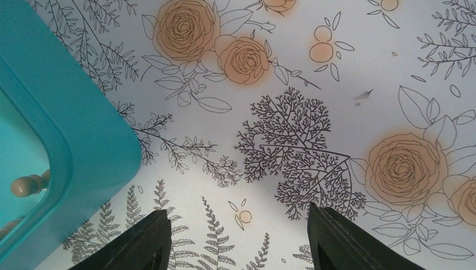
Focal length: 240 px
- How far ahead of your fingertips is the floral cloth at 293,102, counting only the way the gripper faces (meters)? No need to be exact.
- 0.06 m from the fingertips.
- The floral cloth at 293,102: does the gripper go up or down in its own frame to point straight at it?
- Move up.
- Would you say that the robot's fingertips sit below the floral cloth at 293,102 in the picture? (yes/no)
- Yes.
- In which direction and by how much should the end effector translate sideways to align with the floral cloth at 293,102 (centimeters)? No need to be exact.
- 3 cm right, more or less.
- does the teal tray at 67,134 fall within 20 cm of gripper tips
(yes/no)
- Yes.
